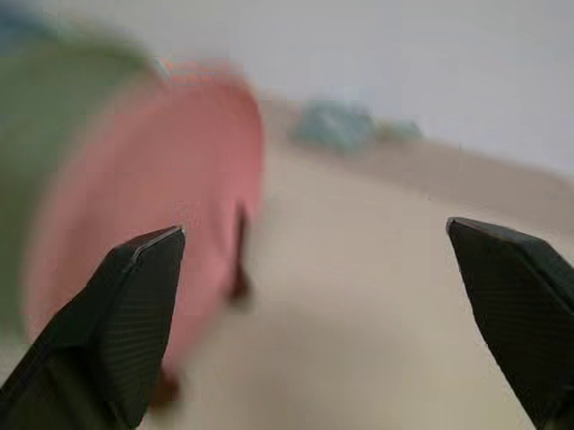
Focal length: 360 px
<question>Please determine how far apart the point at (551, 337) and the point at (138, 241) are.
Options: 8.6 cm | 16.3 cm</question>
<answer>8.6 cm</answer>
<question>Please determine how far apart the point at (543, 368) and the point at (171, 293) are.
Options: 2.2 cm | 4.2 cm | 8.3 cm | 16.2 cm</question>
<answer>8.3 cm</answer>
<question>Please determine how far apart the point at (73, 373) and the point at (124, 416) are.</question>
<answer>1.5 cm</answer>
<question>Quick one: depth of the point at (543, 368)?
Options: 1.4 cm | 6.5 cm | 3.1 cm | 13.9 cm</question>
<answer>6.5 cm</answer>
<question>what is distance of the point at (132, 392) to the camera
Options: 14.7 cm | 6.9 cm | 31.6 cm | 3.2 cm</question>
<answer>6.9 cm</answer>
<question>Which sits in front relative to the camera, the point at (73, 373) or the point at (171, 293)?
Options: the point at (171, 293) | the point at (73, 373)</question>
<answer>the point at (73, 373)</answer>
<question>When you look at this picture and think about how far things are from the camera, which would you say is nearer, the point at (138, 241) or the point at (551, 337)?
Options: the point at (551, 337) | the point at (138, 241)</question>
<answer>the point at (551, 337)</answer>
